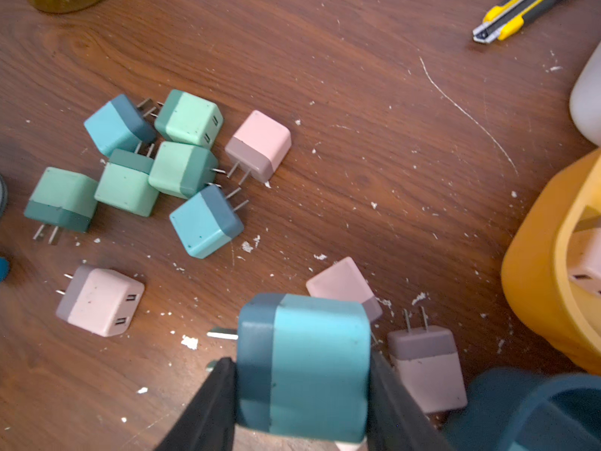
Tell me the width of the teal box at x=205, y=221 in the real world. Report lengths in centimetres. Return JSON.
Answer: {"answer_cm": 5.1}
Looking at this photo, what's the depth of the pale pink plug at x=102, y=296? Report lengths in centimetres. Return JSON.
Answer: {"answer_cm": 20.6}
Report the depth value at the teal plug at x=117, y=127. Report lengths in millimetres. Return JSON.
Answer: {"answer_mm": 249}
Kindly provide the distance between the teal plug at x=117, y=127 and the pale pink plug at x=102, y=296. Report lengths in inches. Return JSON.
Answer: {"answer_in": 6.0}
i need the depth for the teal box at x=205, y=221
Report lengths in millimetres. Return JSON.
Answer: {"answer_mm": 218}
